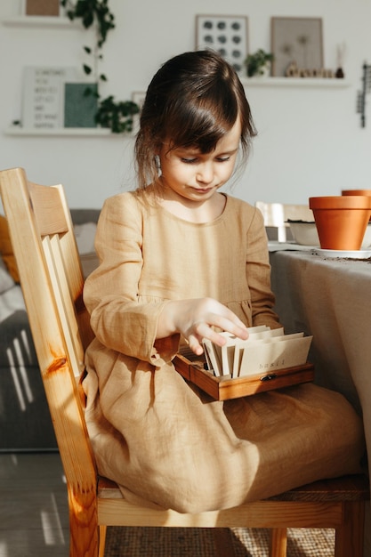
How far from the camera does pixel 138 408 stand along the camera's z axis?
71cm

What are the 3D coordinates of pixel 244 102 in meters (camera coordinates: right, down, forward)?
(0.11, -0.33, 0.96)

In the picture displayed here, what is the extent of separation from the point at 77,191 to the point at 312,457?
2.71 meters

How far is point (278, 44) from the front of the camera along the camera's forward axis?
3113 millimetres

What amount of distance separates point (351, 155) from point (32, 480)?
2.64 m

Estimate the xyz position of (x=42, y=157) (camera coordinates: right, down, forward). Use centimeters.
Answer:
(-87, -73, 310)

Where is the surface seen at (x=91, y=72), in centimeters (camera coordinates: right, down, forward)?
(-56, -123, 305)

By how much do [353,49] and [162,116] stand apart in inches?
107

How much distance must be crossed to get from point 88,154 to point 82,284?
221 centimetres

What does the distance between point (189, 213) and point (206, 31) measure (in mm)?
2467

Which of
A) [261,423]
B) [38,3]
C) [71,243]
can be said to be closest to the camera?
[261,423]

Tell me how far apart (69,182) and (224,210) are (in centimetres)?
225

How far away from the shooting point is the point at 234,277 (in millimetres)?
1018

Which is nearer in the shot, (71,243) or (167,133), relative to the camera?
(167,133)

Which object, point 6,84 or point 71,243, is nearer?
point 71,243

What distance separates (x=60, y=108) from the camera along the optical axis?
3072 mm

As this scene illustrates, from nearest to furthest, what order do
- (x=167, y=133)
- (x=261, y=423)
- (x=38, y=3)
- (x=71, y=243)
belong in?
(x=261, y=423), (x=167, y=133), (x=71, y=243), (x=38, y=3)

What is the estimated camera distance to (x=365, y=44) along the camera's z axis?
3.14 metres

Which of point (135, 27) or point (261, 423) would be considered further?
point (135, 27)

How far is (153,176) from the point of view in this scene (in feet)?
3.28

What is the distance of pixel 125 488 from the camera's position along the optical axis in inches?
26.5

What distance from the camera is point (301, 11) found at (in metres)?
3.11

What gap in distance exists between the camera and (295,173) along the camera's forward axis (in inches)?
127
